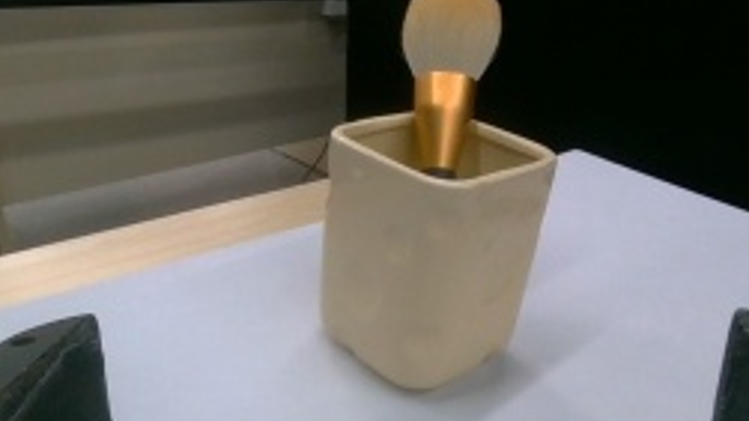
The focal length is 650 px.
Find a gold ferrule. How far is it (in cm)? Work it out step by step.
Position in the image: (446, 88)
Endpoints: (416, 123), (467, 123)
Size in pixels = 467 - 416 = 51 px
Physical size ≈ 2.4 cm
Depth = focal length * physical size / size in pixels = 650 * 2.4 / 51 = 30.6 cm
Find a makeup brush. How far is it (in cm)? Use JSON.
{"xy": [455, 7], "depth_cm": 29.7}
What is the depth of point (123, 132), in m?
1.484
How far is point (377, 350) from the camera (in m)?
0.303
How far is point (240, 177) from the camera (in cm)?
201.5
